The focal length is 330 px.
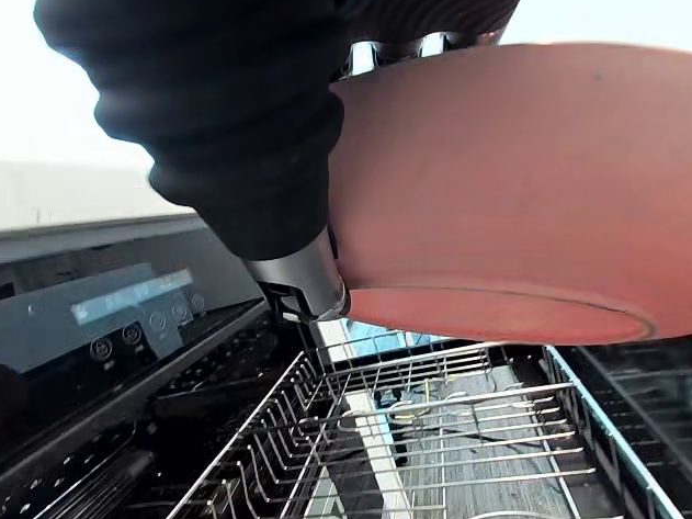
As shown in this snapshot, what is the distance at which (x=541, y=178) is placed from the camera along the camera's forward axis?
6.1cm

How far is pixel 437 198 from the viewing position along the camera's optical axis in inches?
2.57

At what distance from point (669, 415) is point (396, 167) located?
300mm

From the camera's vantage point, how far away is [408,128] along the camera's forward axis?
6.2cm

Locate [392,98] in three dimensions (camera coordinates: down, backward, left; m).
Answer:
(-0.028, -0.060, -0.008)

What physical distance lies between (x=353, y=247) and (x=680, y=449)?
0.272m

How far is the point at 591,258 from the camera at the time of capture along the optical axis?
0.222 feet

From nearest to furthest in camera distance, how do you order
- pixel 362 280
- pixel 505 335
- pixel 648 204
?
pixel 648 204 → pixel 362 280 → pixel 505 335

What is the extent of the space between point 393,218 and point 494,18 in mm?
40

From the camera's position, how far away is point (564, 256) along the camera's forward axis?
0.068 metres

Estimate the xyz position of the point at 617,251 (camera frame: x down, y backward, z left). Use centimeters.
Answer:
(-0.1, -6.5, -5.2)

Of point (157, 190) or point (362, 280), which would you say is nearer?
point (157, 190)

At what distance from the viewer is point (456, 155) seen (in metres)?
0.062

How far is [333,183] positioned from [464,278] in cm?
3.5

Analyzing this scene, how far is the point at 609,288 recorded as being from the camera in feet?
0.240

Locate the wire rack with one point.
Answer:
[432,433]

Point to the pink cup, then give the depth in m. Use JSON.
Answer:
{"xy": [509, 183], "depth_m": 0.063}

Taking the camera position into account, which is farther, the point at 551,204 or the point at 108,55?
the point at 551,204

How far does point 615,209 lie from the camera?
0.201 ft
